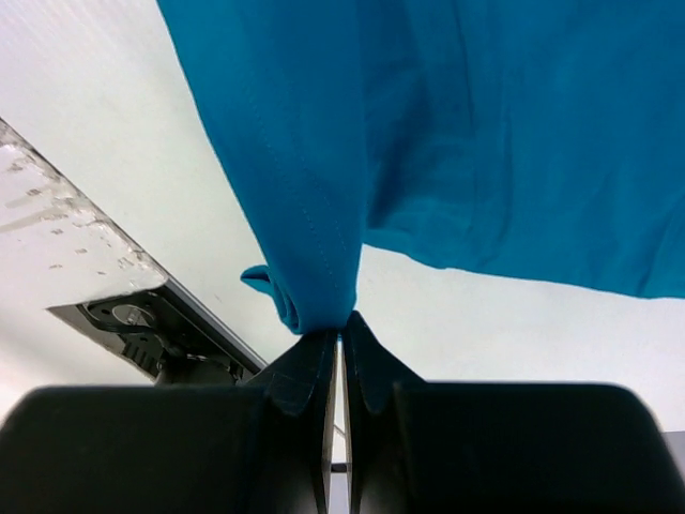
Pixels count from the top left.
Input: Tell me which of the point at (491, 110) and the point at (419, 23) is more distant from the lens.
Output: the point at (491, 110)
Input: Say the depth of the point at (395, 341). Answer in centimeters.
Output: 31.6 centimeters
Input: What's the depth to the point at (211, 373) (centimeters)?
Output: 31.9 centimeters
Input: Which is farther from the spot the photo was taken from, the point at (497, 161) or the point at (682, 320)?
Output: the point at (682, 320)
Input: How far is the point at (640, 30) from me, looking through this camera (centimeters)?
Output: 14.6 centimeters
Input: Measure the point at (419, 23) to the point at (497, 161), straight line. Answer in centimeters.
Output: 7.1 centimeters
